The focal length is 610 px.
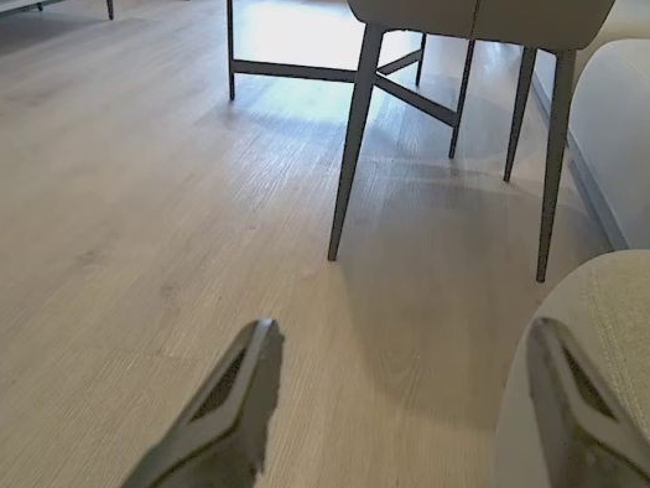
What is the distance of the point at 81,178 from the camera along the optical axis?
4.464ft

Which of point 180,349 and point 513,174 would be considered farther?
point 513,174

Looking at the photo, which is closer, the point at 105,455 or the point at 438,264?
the point at 105,455

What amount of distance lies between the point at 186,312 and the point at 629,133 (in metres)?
0.84

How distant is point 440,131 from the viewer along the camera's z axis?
171.6 centimetres

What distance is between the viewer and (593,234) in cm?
121.6

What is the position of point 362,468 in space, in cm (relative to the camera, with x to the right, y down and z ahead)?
(4.4, 26.0, 70.4)

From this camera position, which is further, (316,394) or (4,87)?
(4,87)

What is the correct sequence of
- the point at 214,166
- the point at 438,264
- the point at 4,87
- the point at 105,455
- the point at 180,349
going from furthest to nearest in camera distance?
1. the point at 4,87
2. the point at 214,166
3. the point at 438,264
4. the point at 180,349
5. the point at 105,455

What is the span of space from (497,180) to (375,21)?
0.64m

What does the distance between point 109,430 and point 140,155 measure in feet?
2.83

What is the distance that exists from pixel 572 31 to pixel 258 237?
653mm

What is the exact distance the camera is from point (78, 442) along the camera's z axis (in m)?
0.74

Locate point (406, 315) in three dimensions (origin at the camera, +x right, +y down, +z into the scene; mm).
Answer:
(131, 114, 963)

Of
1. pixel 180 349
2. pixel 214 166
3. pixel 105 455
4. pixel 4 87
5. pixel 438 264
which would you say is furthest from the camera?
pixel 4 87

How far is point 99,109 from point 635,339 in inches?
65.33

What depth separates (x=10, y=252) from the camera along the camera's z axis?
1.09 metres

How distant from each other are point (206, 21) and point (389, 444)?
2574mm

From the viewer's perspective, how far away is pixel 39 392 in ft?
2.65

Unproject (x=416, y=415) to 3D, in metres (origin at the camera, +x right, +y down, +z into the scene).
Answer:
(0.119, 0.222, 0.777)

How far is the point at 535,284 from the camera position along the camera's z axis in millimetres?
1047

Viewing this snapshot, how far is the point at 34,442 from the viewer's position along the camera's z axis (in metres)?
0.74

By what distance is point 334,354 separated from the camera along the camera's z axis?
2.873ft
